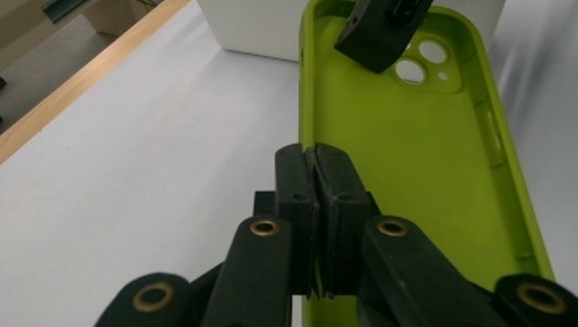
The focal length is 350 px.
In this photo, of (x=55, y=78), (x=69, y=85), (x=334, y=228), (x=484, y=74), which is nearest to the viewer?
(x=334, y=228)

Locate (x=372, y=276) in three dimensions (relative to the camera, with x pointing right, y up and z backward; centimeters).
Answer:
(1.7, -2.2, -7.0)

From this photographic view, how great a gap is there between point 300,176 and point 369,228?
2.2 cm

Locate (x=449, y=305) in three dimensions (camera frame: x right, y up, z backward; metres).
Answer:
(0.023, -0.021, -0.052)

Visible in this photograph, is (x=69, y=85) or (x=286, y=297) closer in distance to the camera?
(x=286, y=297)

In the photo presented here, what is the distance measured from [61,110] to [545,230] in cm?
49.6

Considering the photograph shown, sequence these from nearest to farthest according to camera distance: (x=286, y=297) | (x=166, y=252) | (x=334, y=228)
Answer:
(x=286, y=297), (x=334, y=228), (x=166, y=252)

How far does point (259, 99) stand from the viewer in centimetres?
32.2

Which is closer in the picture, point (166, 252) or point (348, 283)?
point (348, 283)

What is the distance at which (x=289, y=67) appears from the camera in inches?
13.41

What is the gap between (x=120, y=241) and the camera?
10.24 inches

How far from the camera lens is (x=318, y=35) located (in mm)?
136

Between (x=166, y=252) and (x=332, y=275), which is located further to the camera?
(x=166, y=252)

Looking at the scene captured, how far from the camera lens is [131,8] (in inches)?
60.58

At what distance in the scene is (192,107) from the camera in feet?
1.11

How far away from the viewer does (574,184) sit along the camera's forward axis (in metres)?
0.21

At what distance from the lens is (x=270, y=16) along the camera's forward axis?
0.995ft

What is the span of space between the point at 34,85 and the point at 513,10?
2037 mm

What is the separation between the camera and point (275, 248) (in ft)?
0.21

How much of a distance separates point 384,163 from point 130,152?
0.903 feet

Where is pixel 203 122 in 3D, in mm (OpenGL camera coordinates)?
(-80, 39, -321)

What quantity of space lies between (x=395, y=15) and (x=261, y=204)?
0.07 metres

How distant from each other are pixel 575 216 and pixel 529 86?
108 millimetres
